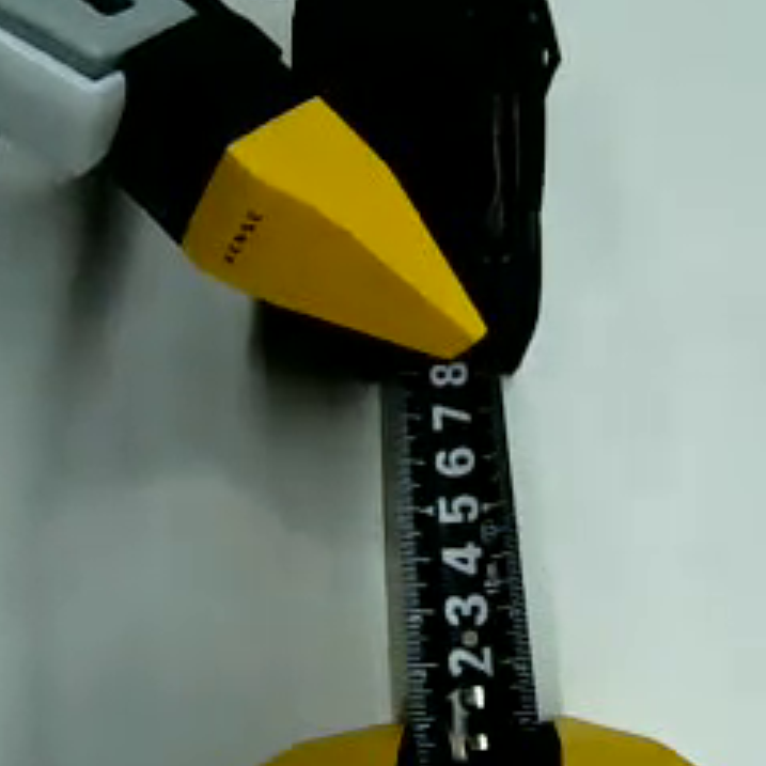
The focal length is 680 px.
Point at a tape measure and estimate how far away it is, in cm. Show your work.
Position in the image: (453, 540)
Endpoints: (393, 576), (521, 565)
Apparent size = sqrt((521 - 393)^2 + (576 - 565)^2) = 128 px
Actual size: about 2.3 cm
Depth = focal length * actual size / apparent size = 680 * 2.3 / 128 = 12.2 cm
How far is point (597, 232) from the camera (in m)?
0.177
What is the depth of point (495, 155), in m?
0.127
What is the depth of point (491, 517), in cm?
12.1
